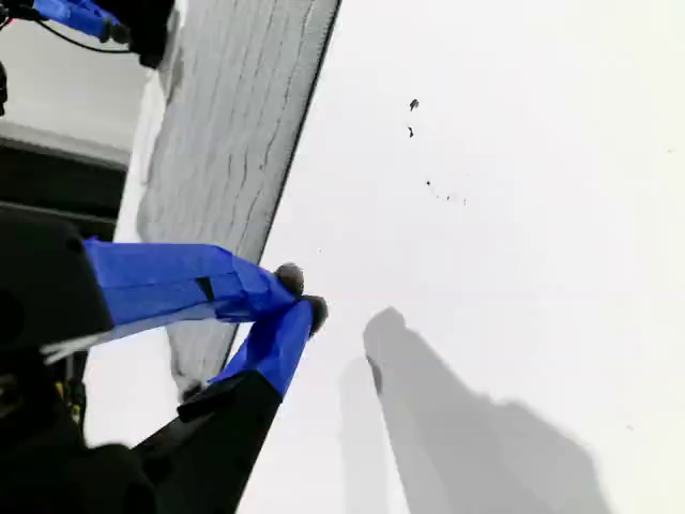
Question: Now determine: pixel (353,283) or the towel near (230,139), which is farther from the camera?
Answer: The towel near (230,139), it's more distant.

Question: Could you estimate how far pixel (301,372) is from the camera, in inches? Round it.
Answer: Roughly 8 inches from the viewpoint.

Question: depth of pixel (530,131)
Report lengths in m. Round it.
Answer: Somewhere near 0.12 metres.

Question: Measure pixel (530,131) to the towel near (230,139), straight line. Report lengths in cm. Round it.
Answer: My estimate is 22 centimetres.

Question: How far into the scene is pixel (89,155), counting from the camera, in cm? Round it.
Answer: Looks like 201 centimetres.

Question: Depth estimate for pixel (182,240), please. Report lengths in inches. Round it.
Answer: I'd estimate 14 inches.

